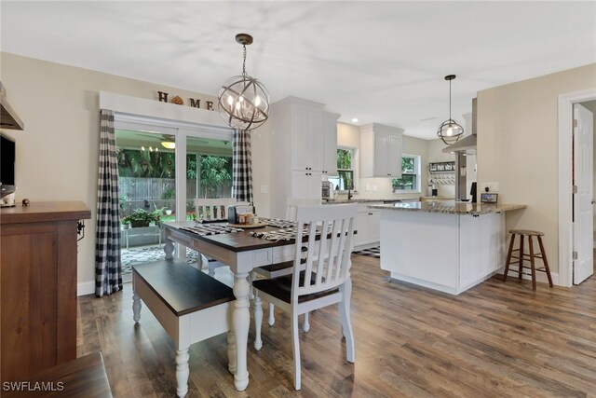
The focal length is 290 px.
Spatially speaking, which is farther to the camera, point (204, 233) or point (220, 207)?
point (220, 207)

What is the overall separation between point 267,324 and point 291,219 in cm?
105

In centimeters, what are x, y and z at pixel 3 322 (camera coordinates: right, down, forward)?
(-123, 51, 120)

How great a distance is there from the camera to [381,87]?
152 inches

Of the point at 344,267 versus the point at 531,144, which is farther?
the point at 531,144

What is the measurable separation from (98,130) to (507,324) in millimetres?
4442

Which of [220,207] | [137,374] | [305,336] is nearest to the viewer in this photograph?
[137,374]

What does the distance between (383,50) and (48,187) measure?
367cm

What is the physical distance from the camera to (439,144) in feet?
24.7

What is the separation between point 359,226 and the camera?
16.9ft

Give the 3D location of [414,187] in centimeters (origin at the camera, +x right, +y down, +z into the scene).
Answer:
(309, -30, 760)

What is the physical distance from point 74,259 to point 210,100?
3145 mm

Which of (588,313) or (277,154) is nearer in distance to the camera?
(588,313)

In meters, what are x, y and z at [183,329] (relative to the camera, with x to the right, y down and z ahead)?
(-0.61, 0.70, 1.54)

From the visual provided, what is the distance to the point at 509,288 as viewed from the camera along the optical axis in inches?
125

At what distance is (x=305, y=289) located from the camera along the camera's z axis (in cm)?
166

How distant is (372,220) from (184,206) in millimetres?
3337

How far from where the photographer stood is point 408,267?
130 inches

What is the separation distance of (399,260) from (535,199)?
1.81 m

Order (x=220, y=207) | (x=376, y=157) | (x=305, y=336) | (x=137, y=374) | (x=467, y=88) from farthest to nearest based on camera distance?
(x=376, y=157), (x=467, y=88), (x=220, y=207), (x=305, y=336), (x=137, y=374)

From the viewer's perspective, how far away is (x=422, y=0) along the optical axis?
2086 millimetres

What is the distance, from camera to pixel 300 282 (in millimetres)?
1916

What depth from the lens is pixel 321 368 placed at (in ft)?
5.92
